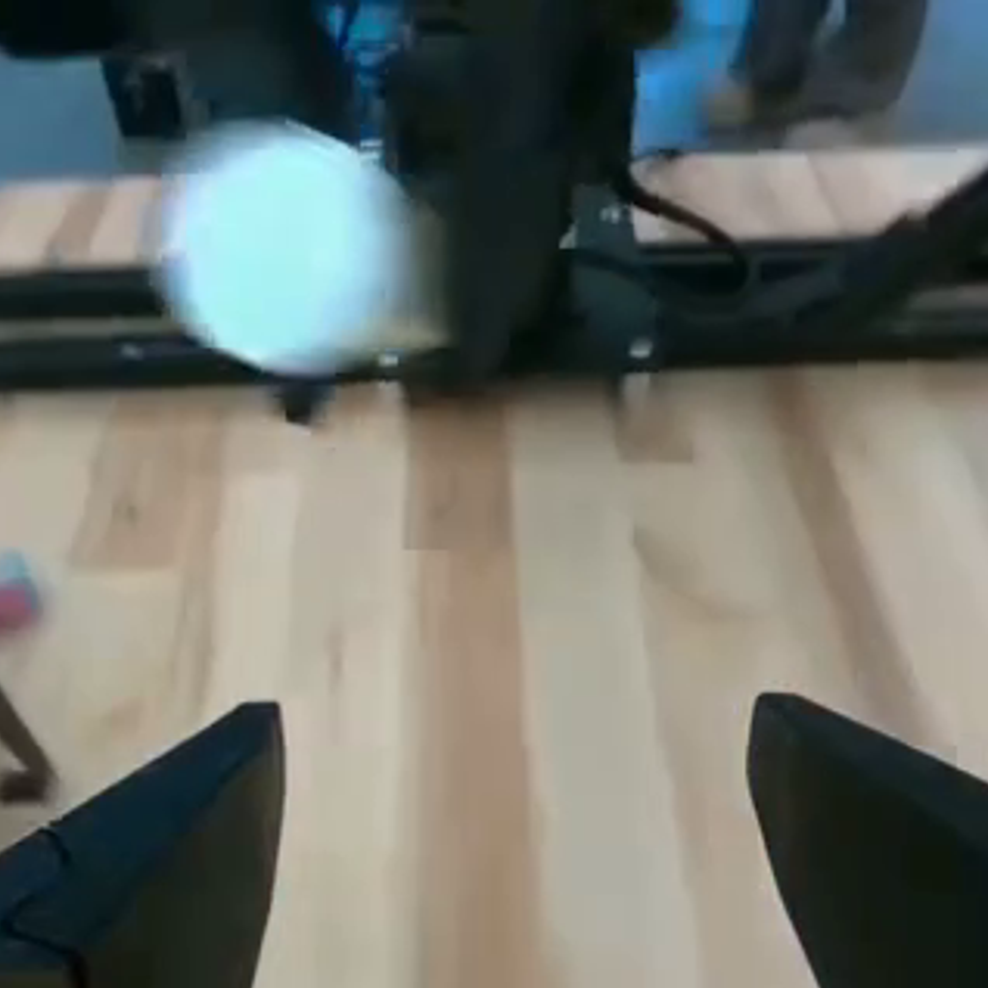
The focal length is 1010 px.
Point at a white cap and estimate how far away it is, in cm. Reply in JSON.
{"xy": [290, 243], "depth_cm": 11.3}
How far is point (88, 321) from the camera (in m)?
0.484
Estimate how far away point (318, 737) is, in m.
0.336
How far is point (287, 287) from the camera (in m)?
0.114
